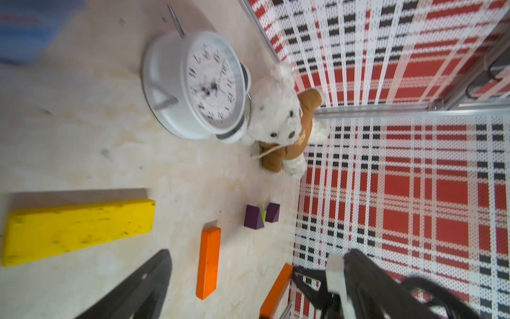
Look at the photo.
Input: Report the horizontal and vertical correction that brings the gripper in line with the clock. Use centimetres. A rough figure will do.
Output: Left by 6 centimetres / up by 7 centimetres
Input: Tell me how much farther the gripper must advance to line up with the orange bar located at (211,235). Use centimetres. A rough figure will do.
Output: 13 centimetres
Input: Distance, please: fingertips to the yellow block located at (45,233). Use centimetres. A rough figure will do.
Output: 14 centimetres
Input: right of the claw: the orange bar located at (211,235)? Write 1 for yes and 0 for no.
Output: 0
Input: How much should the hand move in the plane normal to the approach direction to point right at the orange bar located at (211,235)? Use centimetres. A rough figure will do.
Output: Left by 7 centimetres / down by 13 centimetres
